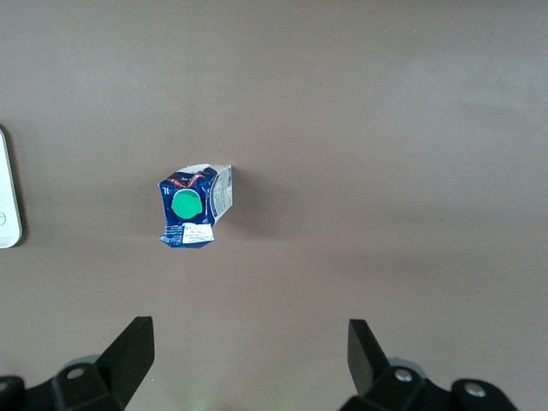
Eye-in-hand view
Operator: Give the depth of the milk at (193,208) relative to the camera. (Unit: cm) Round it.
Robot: Depth: 37 cm.
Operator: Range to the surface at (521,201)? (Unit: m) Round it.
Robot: 0.58 m from the camera.
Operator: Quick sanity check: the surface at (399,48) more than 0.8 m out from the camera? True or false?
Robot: false
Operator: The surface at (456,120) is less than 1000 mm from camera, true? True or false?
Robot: true
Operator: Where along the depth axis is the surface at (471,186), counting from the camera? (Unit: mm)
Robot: Approximately 568 mm.
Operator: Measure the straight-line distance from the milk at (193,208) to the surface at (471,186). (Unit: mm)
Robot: roughly 473 mm
